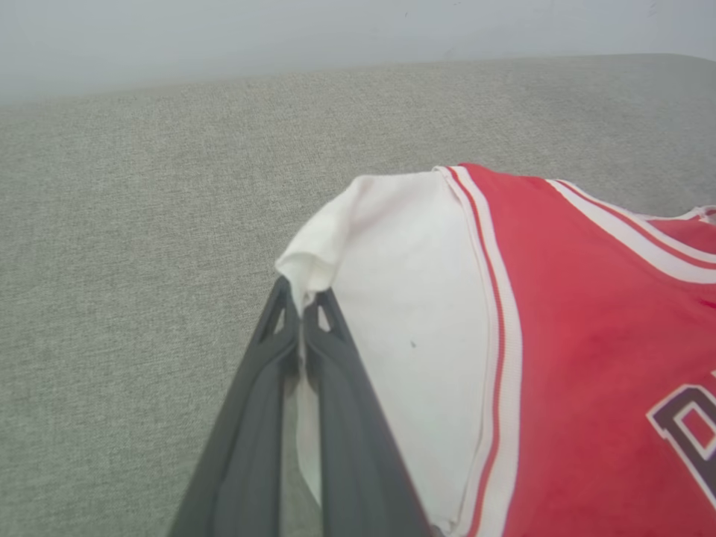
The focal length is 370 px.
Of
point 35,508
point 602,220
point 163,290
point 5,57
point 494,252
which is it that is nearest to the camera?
point 35,508

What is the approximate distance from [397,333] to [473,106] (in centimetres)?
21.6

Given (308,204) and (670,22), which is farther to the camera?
(670,22)

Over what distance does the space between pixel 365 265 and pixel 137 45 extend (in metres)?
0.400

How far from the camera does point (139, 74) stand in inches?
15.75

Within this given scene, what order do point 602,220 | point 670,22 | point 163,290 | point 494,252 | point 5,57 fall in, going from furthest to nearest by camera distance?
point 670,22, point 5,57, point 602,220, point 494,252, point 163,290

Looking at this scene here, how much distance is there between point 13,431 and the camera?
13.8 cm

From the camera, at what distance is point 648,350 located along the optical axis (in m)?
0.199

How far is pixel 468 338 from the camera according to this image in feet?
0.619

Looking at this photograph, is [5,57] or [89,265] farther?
[5,57]

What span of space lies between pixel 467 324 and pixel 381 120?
167 millimetres

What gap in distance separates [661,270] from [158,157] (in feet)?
1.057

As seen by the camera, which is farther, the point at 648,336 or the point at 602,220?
the point at 602,220

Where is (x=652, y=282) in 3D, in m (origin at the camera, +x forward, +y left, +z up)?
(0.223, -0.170, -0.008)

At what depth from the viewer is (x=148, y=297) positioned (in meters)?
0.177

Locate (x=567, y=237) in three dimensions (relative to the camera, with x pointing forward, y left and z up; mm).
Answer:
(231, -127, 19)

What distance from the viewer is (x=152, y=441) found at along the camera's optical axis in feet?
0.482

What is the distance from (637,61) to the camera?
1.328 ft

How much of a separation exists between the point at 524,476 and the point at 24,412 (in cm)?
21.9

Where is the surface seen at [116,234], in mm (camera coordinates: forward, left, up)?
(191, 137, 19)

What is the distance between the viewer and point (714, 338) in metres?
0.207

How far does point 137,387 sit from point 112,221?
100 millimetres

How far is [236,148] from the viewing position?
0.239 m
